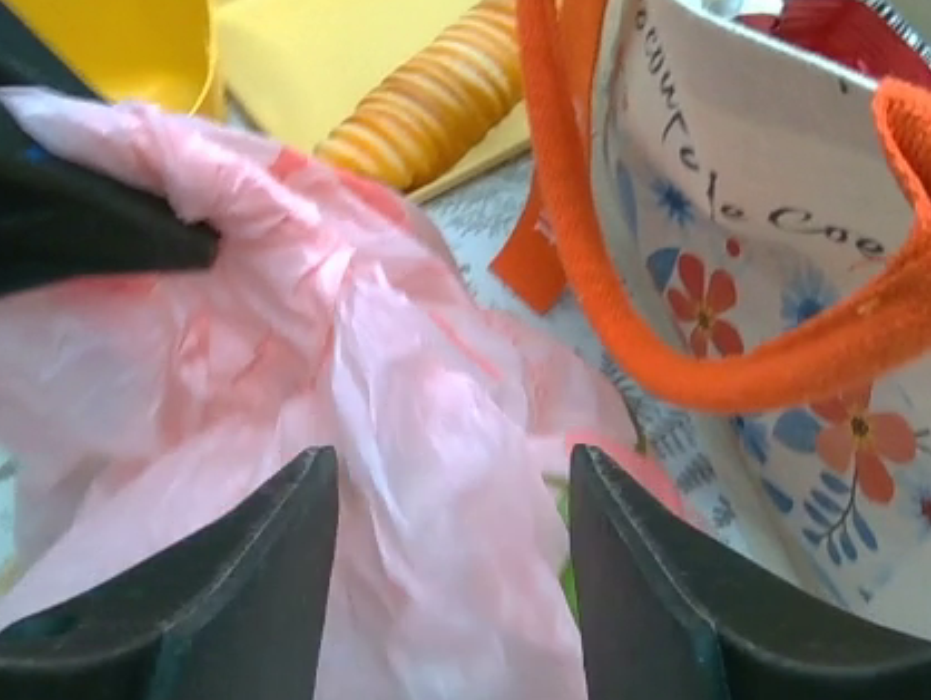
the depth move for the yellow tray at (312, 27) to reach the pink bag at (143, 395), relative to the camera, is closer
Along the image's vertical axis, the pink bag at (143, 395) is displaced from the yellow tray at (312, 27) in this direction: down.
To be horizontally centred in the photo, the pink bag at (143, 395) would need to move right.
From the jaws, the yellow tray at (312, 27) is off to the left as seen in the photo.
